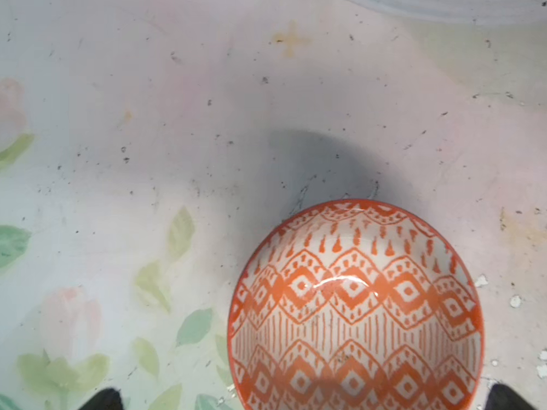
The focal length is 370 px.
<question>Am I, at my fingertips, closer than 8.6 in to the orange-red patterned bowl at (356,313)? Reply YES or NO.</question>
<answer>YES.</answer>
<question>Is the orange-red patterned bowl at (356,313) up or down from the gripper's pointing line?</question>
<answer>Down.</answer>
